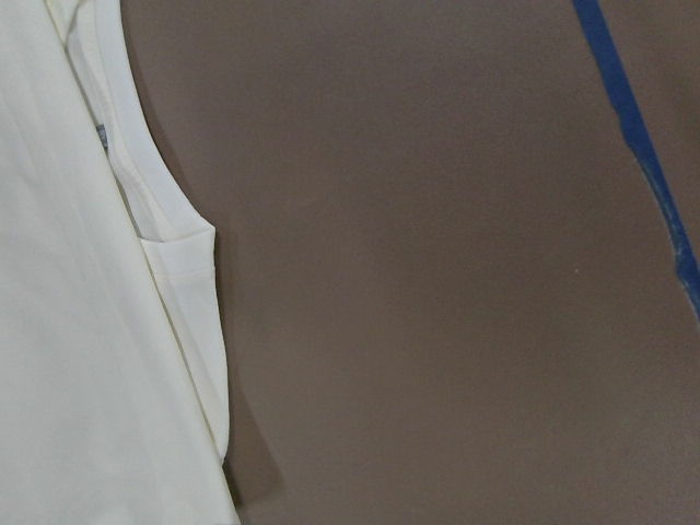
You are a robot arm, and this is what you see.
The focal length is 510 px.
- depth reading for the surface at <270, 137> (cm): 27.7
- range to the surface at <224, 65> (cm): 28.1
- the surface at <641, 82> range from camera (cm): 22.6
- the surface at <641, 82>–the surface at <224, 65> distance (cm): 21.0
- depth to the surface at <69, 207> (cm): 31.1
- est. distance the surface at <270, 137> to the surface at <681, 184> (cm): 20.1
